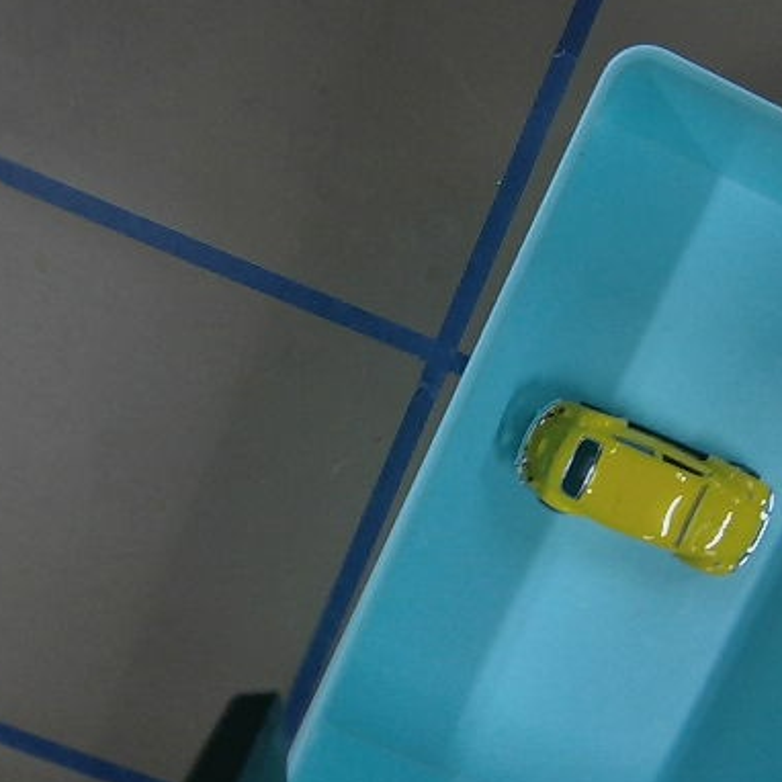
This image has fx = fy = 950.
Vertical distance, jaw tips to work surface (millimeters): 261
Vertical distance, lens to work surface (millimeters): 409
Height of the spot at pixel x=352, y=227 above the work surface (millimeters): 0
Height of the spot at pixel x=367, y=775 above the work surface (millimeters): 26
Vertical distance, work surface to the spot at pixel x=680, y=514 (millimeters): 36
